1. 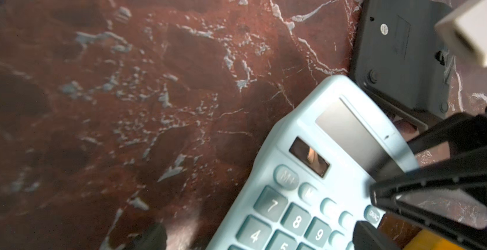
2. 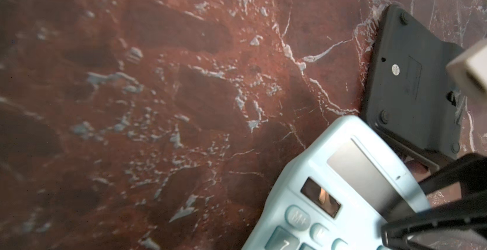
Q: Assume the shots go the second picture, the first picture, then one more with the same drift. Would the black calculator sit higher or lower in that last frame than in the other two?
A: higher
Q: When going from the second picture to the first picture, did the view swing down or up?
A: down
